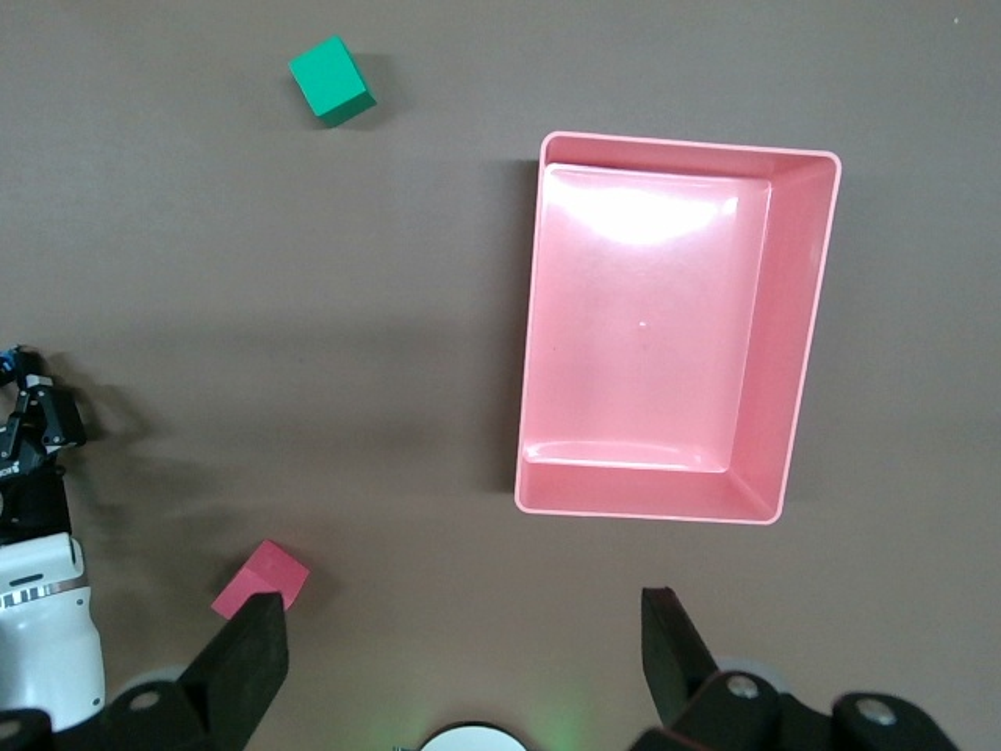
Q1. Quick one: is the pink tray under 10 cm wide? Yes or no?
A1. no

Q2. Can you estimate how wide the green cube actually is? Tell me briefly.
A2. Best guess: 5 cm.

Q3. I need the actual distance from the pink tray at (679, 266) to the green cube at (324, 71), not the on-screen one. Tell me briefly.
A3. About 37 cm apart.

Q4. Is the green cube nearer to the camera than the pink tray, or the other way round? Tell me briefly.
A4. It looks like the green cube is nearer.

